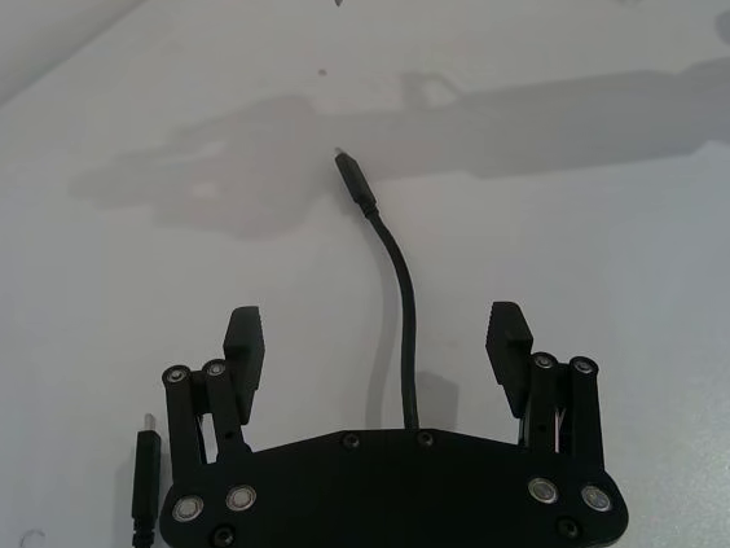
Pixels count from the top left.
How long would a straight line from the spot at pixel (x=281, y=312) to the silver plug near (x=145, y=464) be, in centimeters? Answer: Estimated: 8.7 centimeters.
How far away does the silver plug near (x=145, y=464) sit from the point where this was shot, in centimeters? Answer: 19.3 centimeters, roughly.
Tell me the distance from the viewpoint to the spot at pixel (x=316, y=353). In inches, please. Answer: Roughly 9.0 inches.
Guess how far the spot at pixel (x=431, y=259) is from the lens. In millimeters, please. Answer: Estimated at 242 millimeters.
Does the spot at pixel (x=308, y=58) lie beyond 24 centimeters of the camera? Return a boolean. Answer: true
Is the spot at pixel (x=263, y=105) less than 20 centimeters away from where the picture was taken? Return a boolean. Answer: false
